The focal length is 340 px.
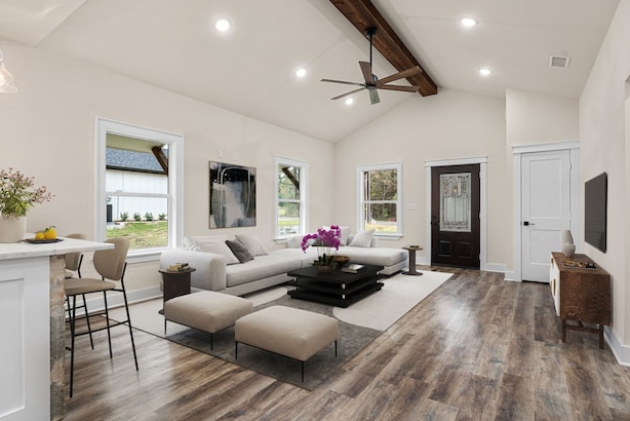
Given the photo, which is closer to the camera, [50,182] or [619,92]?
[619,92]

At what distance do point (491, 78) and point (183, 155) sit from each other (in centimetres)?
497

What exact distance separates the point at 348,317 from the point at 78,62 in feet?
13.6

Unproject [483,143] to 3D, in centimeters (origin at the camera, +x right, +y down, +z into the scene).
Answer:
(329, -131, 665)

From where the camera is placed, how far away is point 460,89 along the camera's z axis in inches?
267

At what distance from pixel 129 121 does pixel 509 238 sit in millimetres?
6235

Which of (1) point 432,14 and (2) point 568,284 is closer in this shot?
(2) point 568,284

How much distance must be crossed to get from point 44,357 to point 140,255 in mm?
2788

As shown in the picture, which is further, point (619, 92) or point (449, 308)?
point (449, 308)

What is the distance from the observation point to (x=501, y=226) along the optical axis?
6.47 m

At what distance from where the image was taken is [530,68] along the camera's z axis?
4.50 metres

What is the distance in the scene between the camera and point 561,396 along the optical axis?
220 centimetres

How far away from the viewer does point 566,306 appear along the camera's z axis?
3044 millimetres

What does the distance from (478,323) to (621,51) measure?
8.92 ft

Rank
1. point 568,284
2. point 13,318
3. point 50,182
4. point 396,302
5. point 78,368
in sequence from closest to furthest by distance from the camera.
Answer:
point 13,318, point 78,368, point 568,284, point 50,182, point 396,302

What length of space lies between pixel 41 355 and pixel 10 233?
0.82m

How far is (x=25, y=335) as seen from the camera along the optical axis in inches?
69.8

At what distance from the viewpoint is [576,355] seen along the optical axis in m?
2.83

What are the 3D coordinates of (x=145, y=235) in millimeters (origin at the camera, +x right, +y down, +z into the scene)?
(-2350, 349, 4745)

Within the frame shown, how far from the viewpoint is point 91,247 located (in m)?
1.99

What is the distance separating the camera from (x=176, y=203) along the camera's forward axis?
497 cm

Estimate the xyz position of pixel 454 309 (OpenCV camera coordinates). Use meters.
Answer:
(1.68, 1.20, 4.11)

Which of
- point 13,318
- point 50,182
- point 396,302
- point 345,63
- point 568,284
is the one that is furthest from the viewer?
point 345,63
